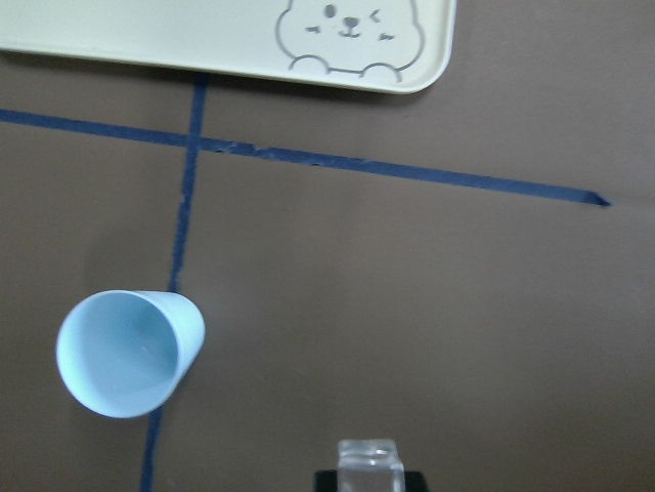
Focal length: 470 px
> distance from camera to the point at <201, 170> in inches? Number only.
14.4
> In this photo, does the point at <468, 158> lie less than 8.9 in from the point the shot was taken from?
No
> how far is it the point at <468, 158> to the point at <193, 152>
Answer in inches. Number only.
8.3
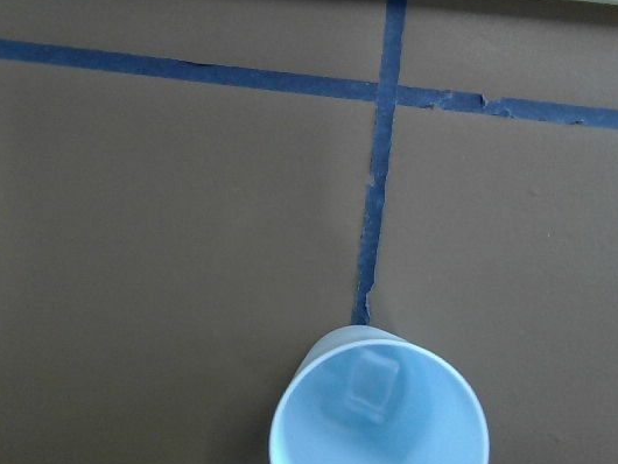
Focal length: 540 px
> distance from camera to the point at <409, 183> in inches? Number only.
10.7
> In this photo, does the point at <402, 279> lie less than 4.6 in from the point the shot was taken from?
No
> how far is it the point at <409, 183> to the point at <538, 208>
Answer in inches. Number only.
2.6
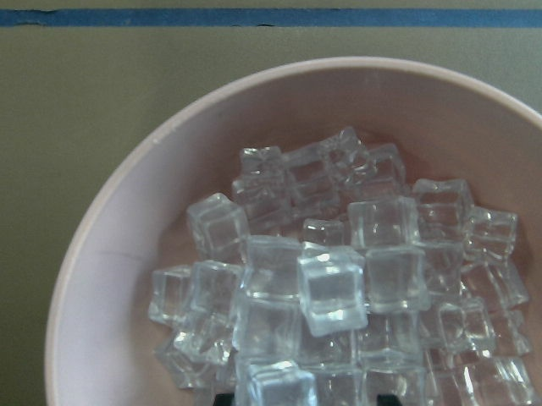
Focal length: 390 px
> distance from camera to the point at <486, 131> in inches? Number only.
5.5
> In this photo, does the point at <356, 197> lie less than 11 in from the point the shot was taken from?
Yes
> how far is it the point at <388, 385> to the point at <27, 33>
Answer in inches. Number only.
10.2
